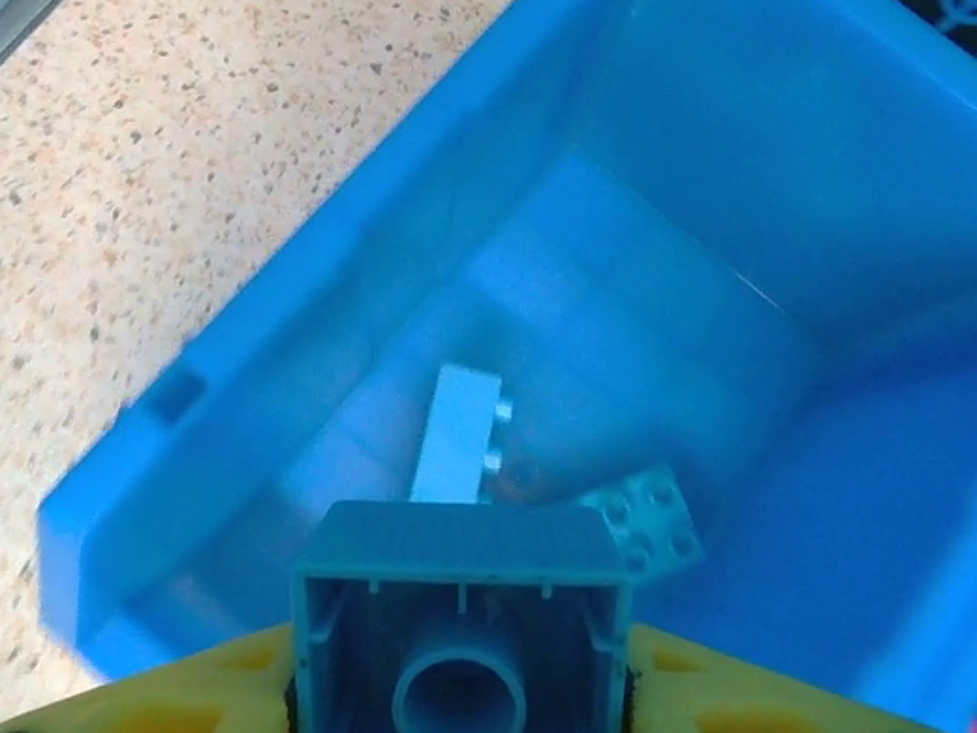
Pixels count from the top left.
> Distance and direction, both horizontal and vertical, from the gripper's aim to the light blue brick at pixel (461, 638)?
Move 0 millimeters to the right and 20 millimeters up.
